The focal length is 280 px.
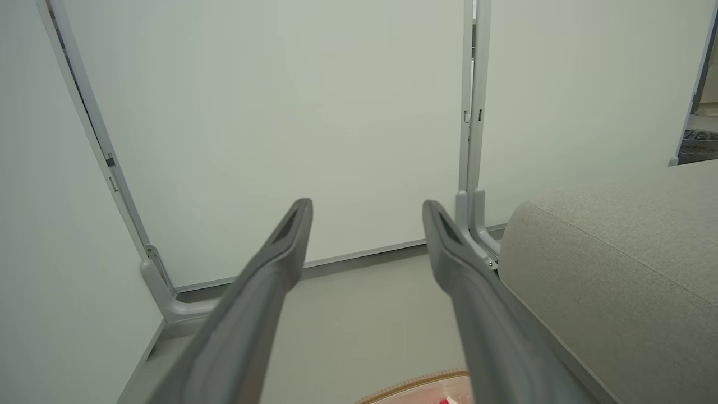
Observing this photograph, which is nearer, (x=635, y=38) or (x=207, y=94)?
(x=207, y=94)

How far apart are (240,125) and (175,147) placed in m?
0.173

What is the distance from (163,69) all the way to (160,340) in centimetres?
71.3

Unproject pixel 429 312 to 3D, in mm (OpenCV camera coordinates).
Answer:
(190, 329, 754)

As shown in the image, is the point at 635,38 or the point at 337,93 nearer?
the point at 337,93

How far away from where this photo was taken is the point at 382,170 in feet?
2.756

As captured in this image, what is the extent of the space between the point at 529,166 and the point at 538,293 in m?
0.538

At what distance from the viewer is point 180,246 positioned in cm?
77.8

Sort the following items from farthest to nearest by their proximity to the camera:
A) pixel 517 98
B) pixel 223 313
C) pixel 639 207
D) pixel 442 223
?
pixel 517 98 > pixel 639 207 > pixel 442 223 > pixel 223 313

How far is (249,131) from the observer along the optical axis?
0.718 meters

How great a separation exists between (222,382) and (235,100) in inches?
29.38

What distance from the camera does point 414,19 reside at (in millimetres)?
715

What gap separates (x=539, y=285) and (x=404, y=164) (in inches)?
18.37

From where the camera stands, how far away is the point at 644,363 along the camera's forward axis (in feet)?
1.177

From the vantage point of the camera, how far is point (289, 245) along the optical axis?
8.1 centimetres

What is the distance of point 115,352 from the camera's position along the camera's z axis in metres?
0.520

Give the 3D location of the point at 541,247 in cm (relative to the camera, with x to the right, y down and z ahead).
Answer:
(36.1, 11.0, 54.4)

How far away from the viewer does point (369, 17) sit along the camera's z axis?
689 millimetres

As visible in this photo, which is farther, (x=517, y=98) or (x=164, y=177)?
(x=517, y=98)

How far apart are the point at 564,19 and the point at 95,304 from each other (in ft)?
4.484

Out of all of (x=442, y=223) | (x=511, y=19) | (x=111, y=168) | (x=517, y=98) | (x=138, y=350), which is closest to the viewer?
(x=442, y=223)

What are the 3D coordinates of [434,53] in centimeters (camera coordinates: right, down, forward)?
(20.5, -38.8, 75.6)

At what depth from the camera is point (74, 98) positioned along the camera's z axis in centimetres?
51.3
